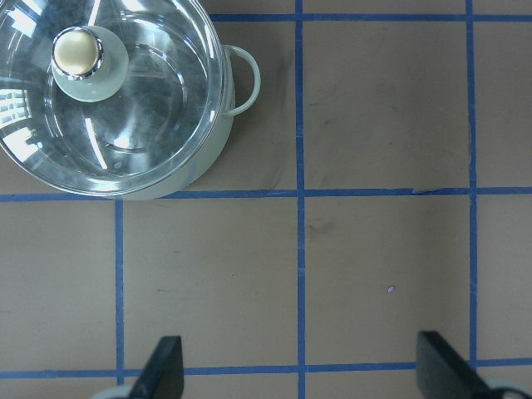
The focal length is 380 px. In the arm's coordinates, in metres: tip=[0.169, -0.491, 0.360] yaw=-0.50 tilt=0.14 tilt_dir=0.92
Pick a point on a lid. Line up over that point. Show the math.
Lid: at (102, 120)
Spot straight below the gripper: (272, 254)
Gap right in the picture: about -0.190 m
Gap up in the picture: about 0.162 m
Picture right, in the arm's axes = (cos(yaw), sin(yaw)) = (cos(-0.50), sin(-0.50)) = (0.878, -0.479)
Picture up, in the arm's axes = (-sin(yaw), cos(yaw)) = (0.479, 0.878)
Move = gap right * picture right + gap up * picture up = -0.190 * (0.878, -0.479) + 0.162 * (0.479, 0.878) = (-0.089, 0.233) m
Target = tip + move = (0.169, -0.491) + (-0.089, 0.233) = (0.080, -0.258) m
Length of the move = sqrt((-0.089)^2 + 0.233^2) = 0.249 m
Lined up before the move (within 0.02 m)? 0.249 >= 0.02, so no
